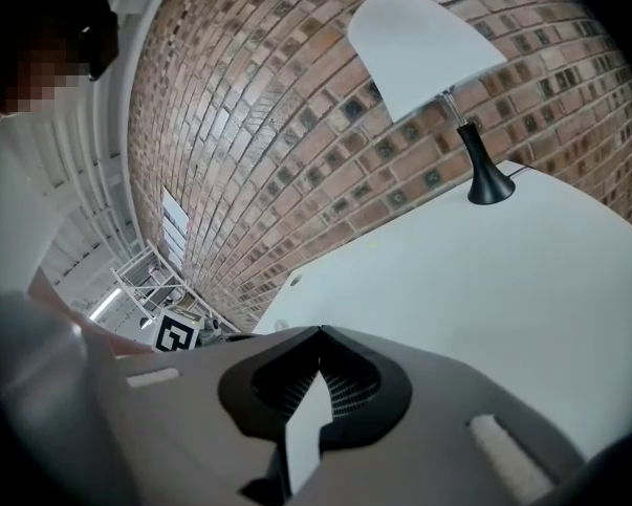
Please report the distance between the lens and pixel (x=275, y=124). Tell me briefly.
Answer: Close to 352 mm.
Is the distance from the camera to pixel (x=222, y=286) smaller than the distance from the camera to pixel (x=433, y=121)? Write 1 for yes and 0 for no.
Answer: 0
I'm trying to figure out if pixel (x=429, y=166) or pixel (x=322, y=330) is closer to the camera. Which? Tell me briefly.
Answer: Closer: pixel (x=322, y=330)
